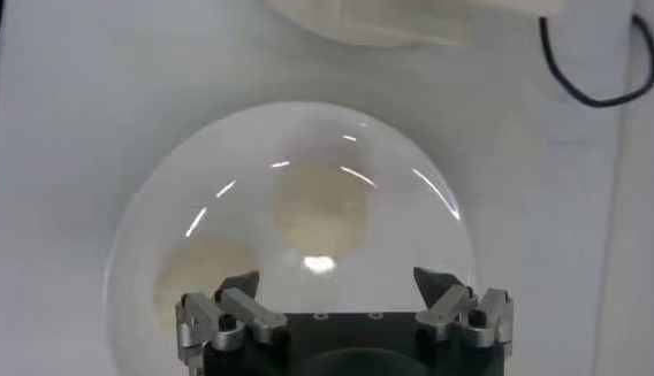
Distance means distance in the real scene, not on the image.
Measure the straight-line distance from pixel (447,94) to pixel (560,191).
6.5 inches

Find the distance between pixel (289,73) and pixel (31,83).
7.9 inches

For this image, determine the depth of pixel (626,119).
16.7 inches

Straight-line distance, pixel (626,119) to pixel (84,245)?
21.9 inches

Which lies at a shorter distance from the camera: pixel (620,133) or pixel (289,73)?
Pixel (289,73)

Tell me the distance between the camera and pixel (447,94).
14.6 inches

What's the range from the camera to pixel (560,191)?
16.0 inches

